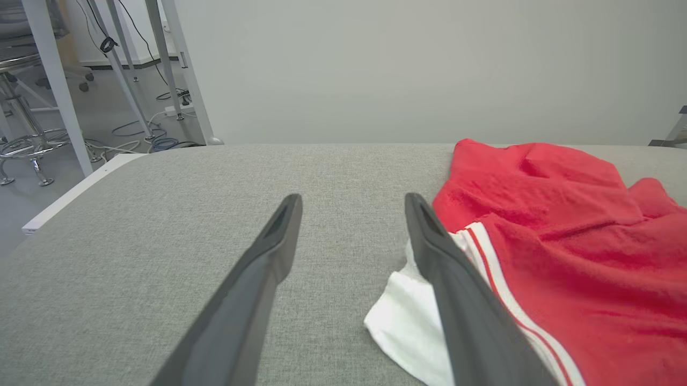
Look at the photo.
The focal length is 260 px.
the depth at the spot at pixel 255,320?
~2.5 inches
Depth-wise, which is further back, the spot at pixel 62,44 or the spot at pixel 401,287?
the spot at pixel 62,44
Depth to the spot at pixel 371,327, please.
~7.0 inches
How far does the camera sit from the spot at pixel 71,65?
~78.9 inches
